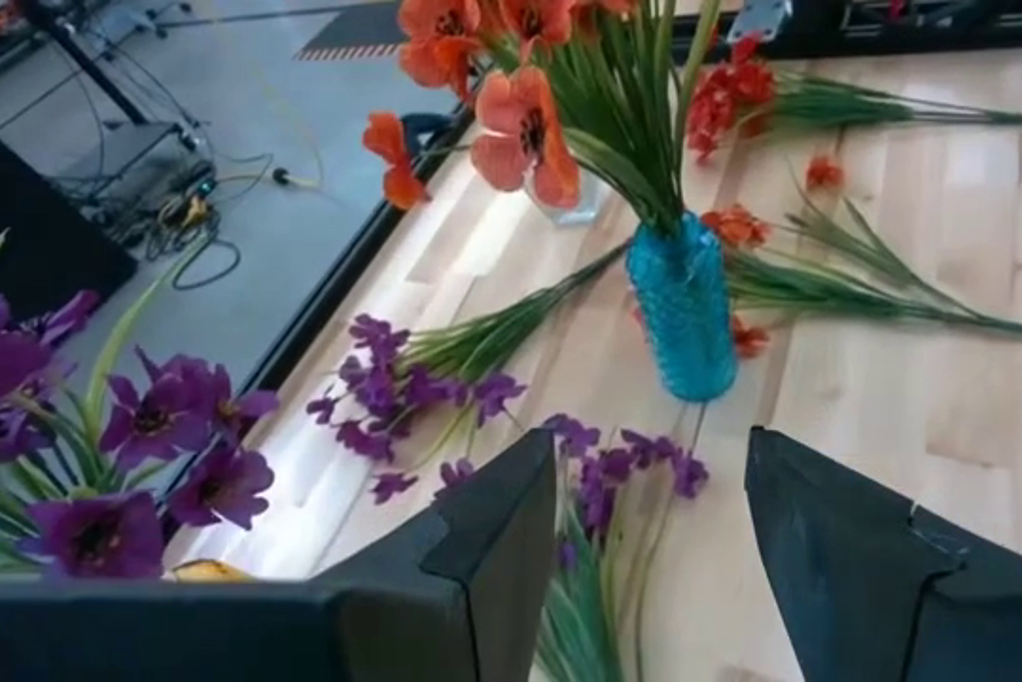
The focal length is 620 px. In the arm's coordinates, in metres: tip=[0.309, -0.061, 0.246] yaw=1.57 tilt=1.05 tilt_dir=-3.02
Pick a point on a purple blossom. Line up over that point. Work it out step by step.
Purple blossom: at (103, 538)
Where the gripper would land: below the image
Gap right in the image ~ -0.149 m
Gap up in the image ~ 0.008 m
Image right, in the arm's axes = (cos(yaw), sin(yaw)) = (cos(1.57), sin(1.57)) = (0.001, 1.000)
Image up, in the arm's axes = (-sin(yaw), cos(yaw)) = (-1.000, 0.001)
Move = gap right * image right + gap up * image up = -0.149 * (0.001, 1.000) + 0.008 * (-1.000, 0.001) = (-0.008, -0.149) m
New position = tip + move = (0.309, -0.061) + (-0.008, -0.149) = (0.301, -0.210) m
Length of the move = sqrt((-0.008)**2 + (-0.149)**2) = 0.149 m
Lined up before moving (within 0.02 m)? 0.149 >= 0.02, so no
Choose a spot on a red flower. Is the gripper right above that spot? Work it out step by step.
Red flower: at (385, 141)
Where the gripper would land: below the image
Gap right in the image ~ -0.096 m
Gap up in the image ~ 0.154 m
Image right, in the arm's axes = (cos(yaw), sin(yaw)) = (cos(1.57), sin(1.57)) = (0.001, 1.000)
Image up, in the arm's axes = (-sin(yaw), cos(yaw)) = (-1.000, 0.001)
Move = gap right * image right + gap up * image up = -0.096 * (0.001, 1.000) + 0.154 * (-1.000, 0.001) = (-0.154, -0.096) m
New position = tip + move = (0.309, -0.061) + (-0.154, -0.096) = (0.155, -0.157) m
Length of the move = sqrt((-0.154)**2 + (-0.096)**2) = 0.181 m
Lined up (within 0.02 m)? 0.181 >= 0.02, so no
